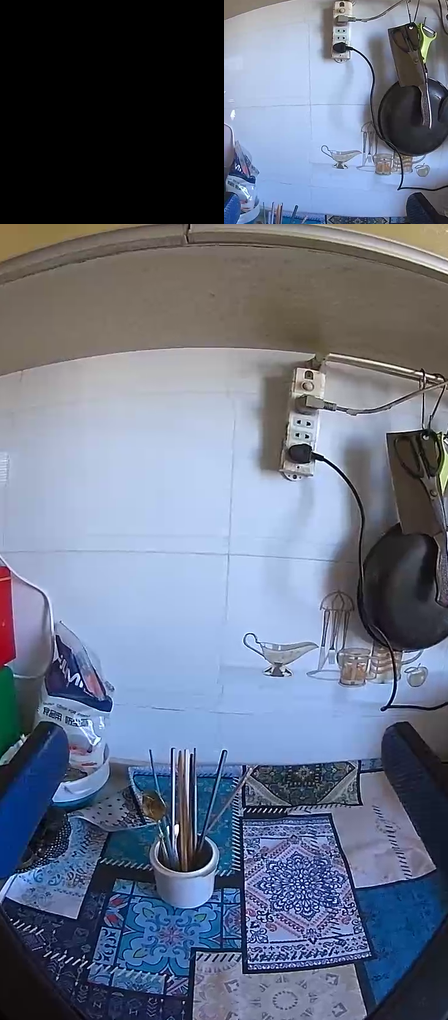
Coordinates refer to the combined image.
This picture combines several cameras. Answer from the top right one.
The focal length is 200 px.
Does the gap between the lens and pixel <440, 188> exceed 40 in? True or false?
False
How far away from the viewer does the black wok at <411, 119> sit?
20.8 in
What's the distance to pixel <281, 34> from the camera position?
25.7 in
quick q: pixel <406, 146> farther from cam than pixel <320, 112>? True or false?
False
From the viewpoint of this shot, is pixel <293, 141> under 70 in away? True or false?
True
Say which is more distant from the camera: pixel <361, 55> or pixel <279, 139>.
Pixel <279, 139>
Find the distance between the black wok at <411, 119> and pixel <440, 188>.
11.7 in
